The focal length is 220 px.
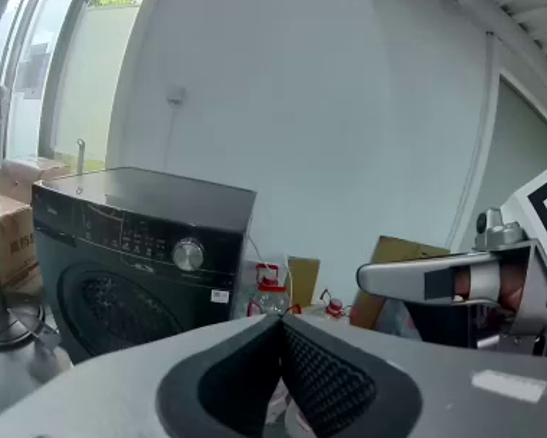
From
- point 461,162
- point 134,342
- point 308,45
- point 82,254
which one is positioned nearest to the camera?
point 82,254

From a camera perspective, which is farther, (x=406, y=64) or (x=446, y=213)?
(x=446, y=213)

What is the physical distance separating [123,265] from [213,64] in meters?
1.07

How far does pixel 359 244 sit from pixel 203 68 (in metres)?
1.34

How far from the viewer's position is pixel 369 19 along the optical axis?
3.037ft

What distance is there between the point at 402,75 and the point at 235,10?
1.02 metres

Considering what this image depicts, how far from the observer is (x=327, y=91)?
1044 millimetres

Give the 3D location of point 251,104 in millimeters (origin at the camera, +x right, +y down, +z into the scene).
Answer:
(-117, -597, 1047)

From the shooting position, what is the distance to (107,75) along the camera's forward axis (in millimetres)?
1169

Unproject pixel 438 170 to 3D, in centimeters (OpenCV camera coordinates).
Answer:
(106.8, -30.6, 119.2)

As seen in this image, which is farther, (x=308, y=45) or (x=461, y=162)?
(x=461, y=162)

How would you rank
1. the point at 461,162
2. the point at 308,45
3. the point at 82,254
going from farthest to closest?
the point at 461,162, the point at 308,45, the point at 82,254

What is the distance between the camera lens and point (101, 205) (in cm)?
39.6

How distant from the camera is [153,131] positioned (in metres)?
1.05

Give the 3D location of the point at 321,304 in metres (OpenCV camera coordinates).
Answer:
(0.250, 0.448, 1.081)

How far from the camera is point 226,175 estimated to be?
1.14 meters

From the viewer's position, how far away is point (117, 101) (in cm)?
98.0

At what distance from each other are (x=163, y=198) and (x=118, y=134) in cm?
89.0

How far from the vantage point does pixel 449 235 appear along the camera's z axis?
132.1 cm

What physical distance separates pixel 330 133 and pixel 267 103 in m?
0.38

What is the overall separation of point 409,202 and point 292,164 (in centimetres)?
78.0

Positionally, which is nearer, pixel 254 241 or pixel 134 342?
pixel 134 342

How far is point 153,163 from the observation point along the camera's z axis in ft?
3.62
